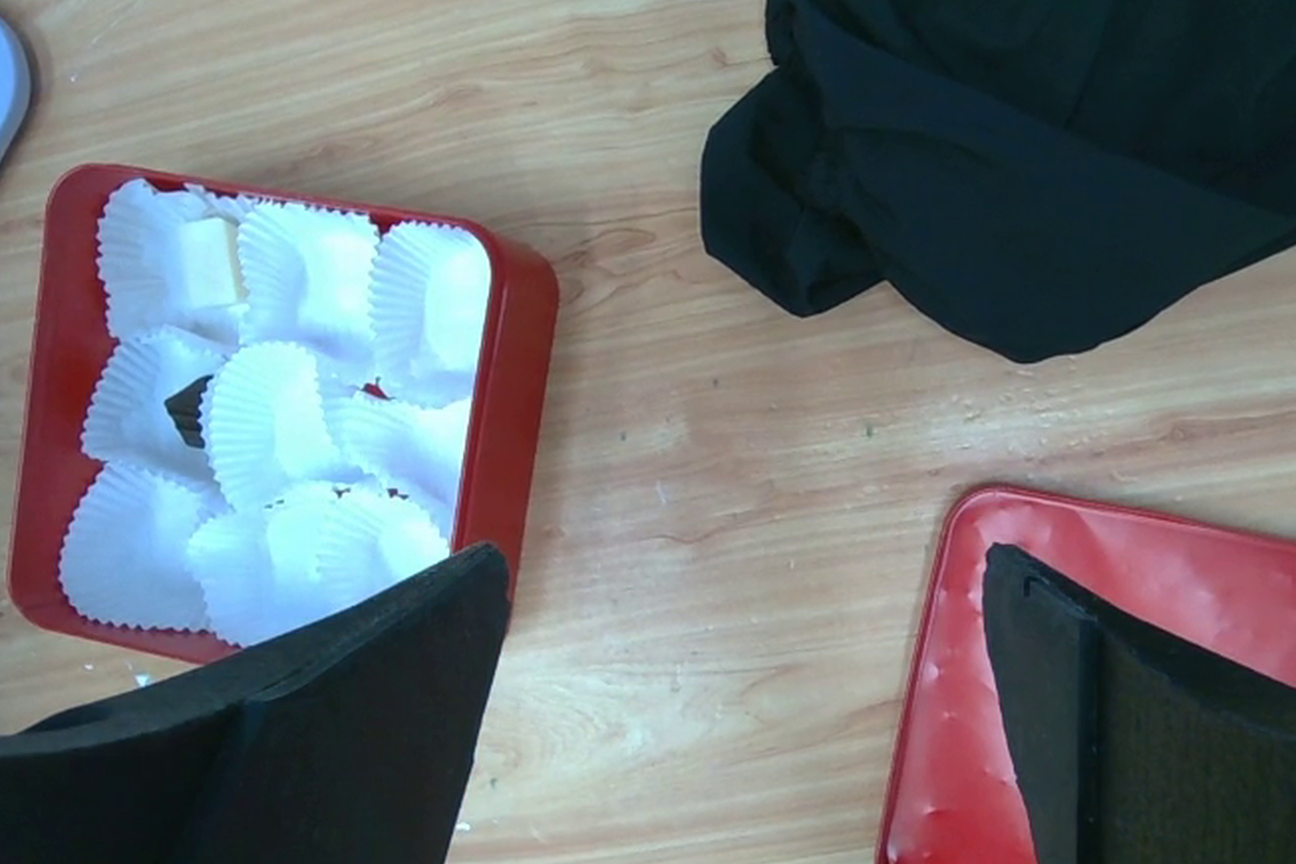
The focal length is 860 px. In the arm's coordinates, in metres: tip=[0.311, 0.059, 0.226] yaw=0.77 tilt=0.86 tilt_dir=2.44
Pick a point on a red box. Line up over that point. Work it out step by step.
Red box: at (74, 344)
Where the gripper would land: (821, 497)
Gap right in the picture ≈ -0.299 m
Gap up in the picture ≈ 0.061 m
Picture right, in the arm's axes = (cos(yaw), sin(yaw)) = (cos(0.77), sin(0.77)) = (0.718, 0.696)
Picture up, in the arm's axes = (-sin(yaw), cos(yaw)) = (-0.696, 0.718)
Move = gap right · picture right + gap up · picture up = -0.299 · (0.718, 0.696) + 0.061 · (-0.696, 0.718) = (-0.257, -0.164) m
Goal = tip + move = (0.311, 0.059) + (-0.257, -0.164) = (0.054, -0.105) m
Distance to move = √((-0.257)² + (-0.164)²) = 0.305 m
Lined up already (within 0.02 m)? 0.305 ≥ 0.02, so no
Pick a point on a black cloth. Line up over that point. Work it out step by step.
Black cloth: at (1040, 149)
Where the gripper would land: (821, 497)
Gap right in the picture ≈ 0.074 m
Gap up in the picture ≈ 0.114 m
Picture right, in the arm's axes = (cos(yaw), sin(yaw)) = (cos(0.77), sin(0.77)) = (0.718, 0.696)
Picture up, in the arm's axes = (-sin(yaw), cos(yaw)) = (-0.696, 0.718)
Move = gap right · picture right + gap up · picture up = 0.074 · (0.718, 0.696) + 0.114 · (-0.696, 0.718) = (-0.026, 0.133) m
Goal = tip + move = (0.311, 0.059) + (-0.026, 0.133) = (0.285, 0.192) m
Distance to move = √((-0.026)² + 0.133²) = 0.136 m
Lined up already (within 0.02 m)? 0.136 ≥ 0.02, so no
